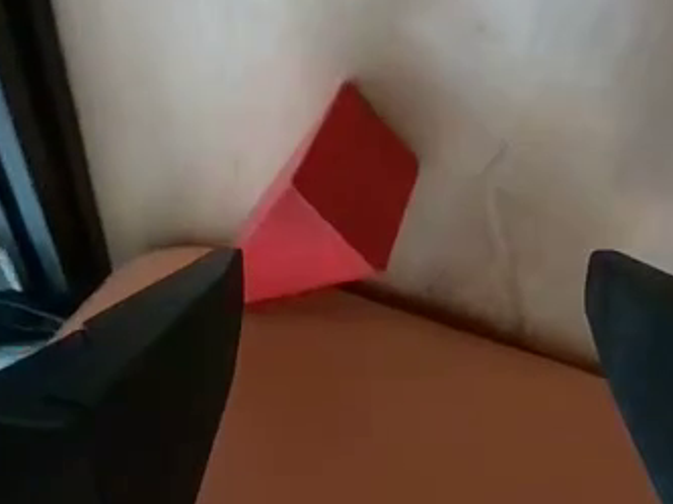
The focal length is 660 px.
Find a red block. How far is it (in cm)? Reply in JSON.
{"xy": [329, 201], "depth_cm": 11.8}
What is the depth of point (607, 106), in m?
0.115
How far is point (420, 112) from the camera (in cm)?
12.9
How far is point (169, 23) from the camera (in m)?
0.132
